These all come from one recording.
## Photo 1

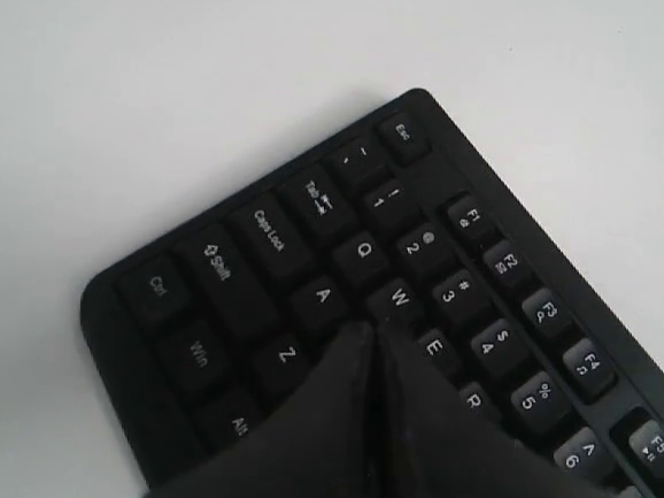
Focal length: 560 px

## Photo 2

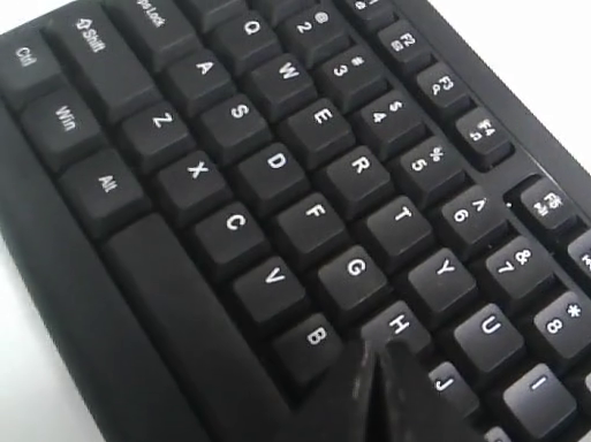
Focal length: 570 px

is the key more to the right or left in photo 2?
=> left
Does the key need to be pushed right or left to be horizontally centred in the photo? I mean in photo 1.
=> left
